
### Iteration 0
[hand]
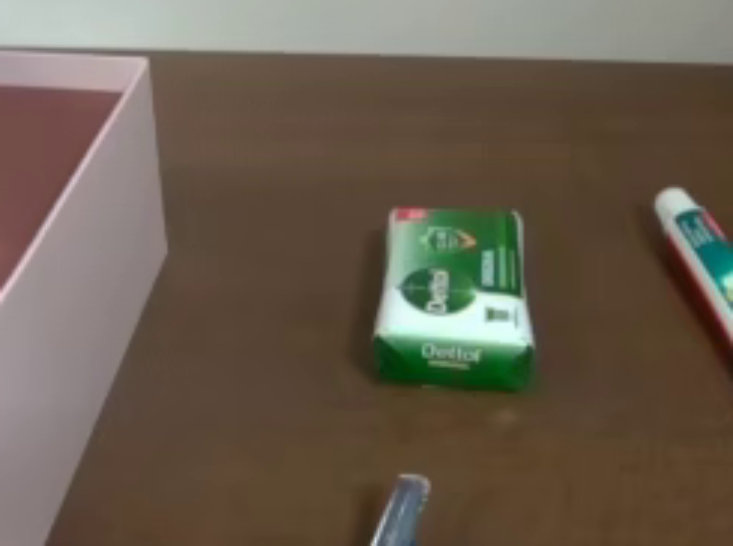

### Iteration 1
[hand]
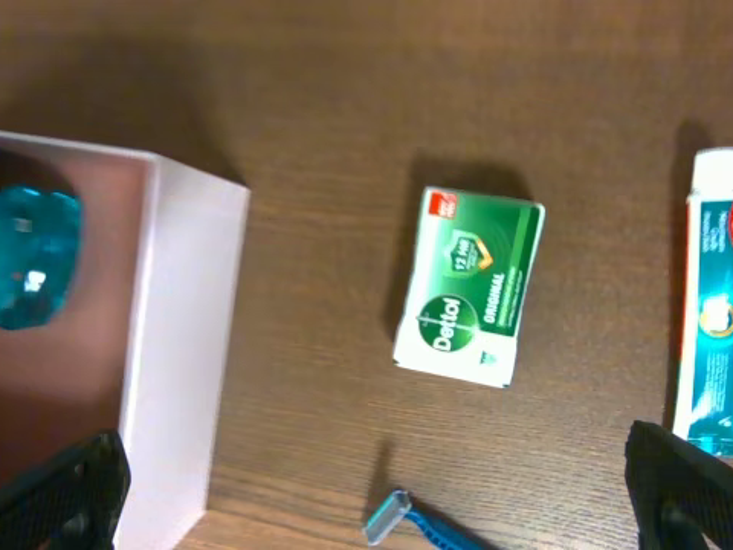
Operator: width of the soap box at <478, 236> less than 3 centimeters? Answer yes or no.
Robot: no
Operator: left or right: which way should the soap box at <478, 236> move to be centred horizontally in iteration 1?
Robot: left
